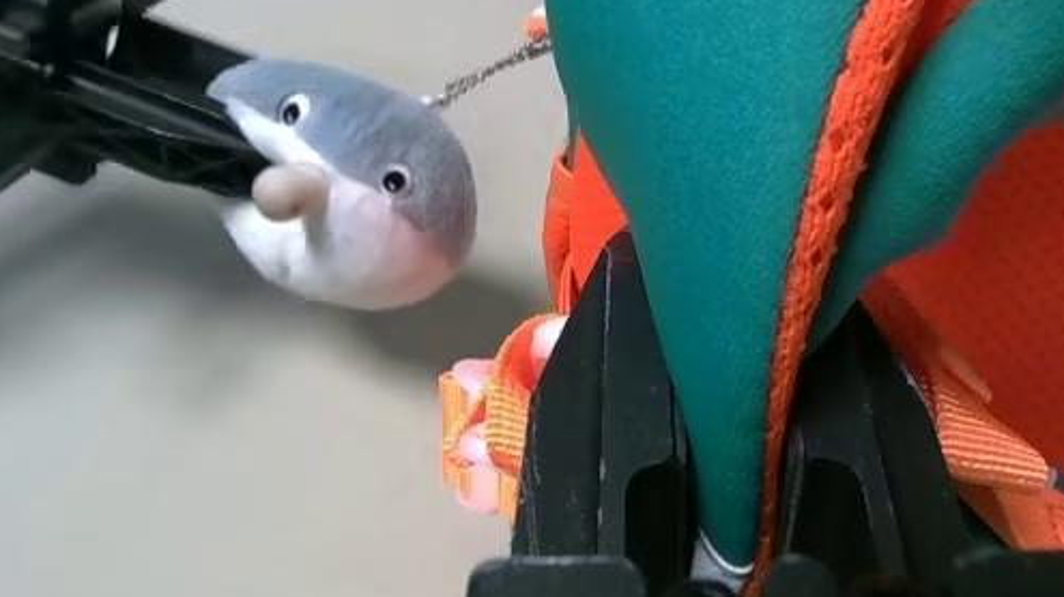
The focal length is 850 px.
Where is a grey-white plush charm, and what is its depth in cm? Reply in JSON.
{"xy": [360, 217], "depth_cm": 22.2}
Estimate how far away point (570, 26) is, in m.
0.085
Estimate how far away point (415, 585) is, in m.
0.237
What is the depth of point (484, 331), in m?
0.307
